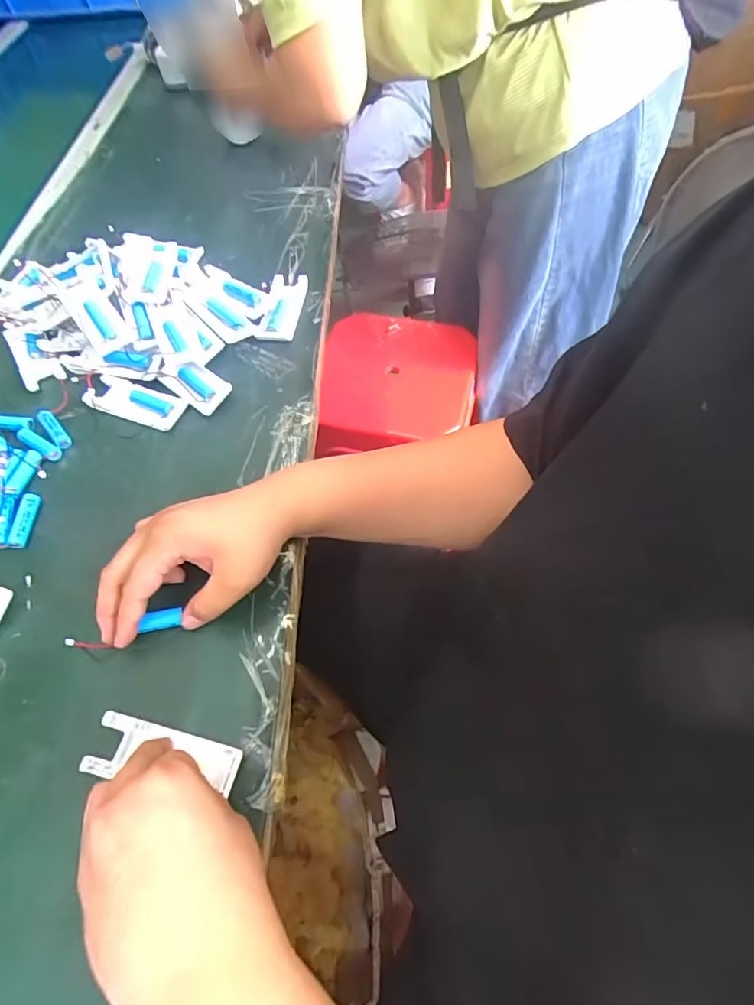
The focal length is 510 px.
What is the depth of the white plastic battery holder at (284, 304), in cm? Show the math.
Edges: (300, 275), (279, 342)
Actual size ≈ 7.9 cm
Size in the image = √((300 - 279)² + (342 - 275)²) = 70 px
Distance = focal length × actual size / size in the image = 510 × 7.9 / 70 = 57.6 cm
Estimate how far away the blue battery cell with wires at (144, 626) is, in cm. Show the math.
Edges: (64, 645), (182, 613)
Actual size ≈ 9.5 cm
Size in the image = √((182 - 64)² + (645 - 613)²) = 122 px
Distance = focal length × actual size / size in the image = 510 × 9.5 / 122 = 39.7 cm
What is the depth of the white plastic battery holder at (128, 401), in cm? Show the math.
Edges: (88, 388), (180, 418)
Actual size ≈ 9.8 cm
Size in the image = √((180 - 88)² + (418 - 388)²) = 97 px
Distance = focal length × actual size / size in the image = 510 × 9.8 / 97 = 51.5 cm
